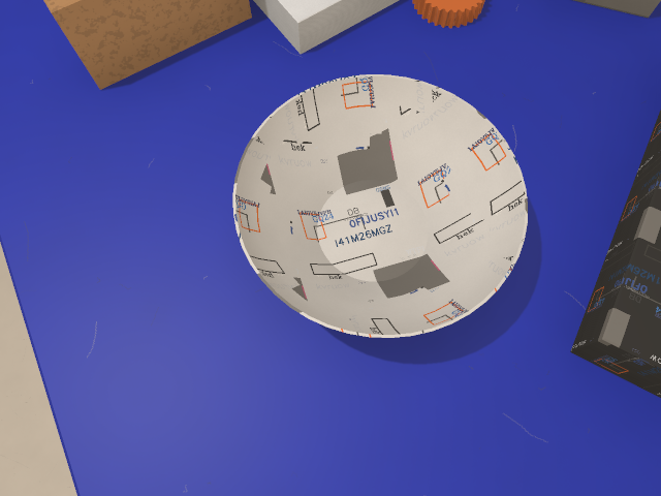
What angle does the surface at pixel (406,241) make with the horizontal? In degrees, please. 0
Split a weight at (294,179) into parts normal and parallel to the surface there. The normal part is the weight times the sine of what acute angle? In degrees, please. 44
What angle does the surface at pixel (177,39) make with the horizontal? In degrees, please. 90
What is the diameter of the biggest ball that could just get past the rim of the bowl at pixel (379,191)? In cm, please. 13.4
